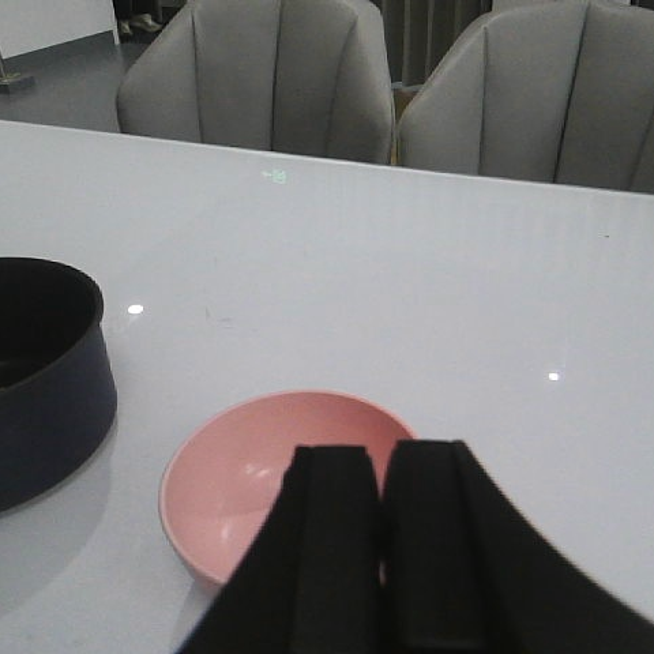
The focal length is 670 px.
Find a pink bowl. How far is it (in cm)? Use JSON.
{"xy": [222, 477], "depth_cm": 37.1}
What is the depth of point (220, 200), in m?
0.765
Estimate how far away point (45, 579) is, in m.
0.351
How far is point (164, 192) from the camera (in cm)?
78.8
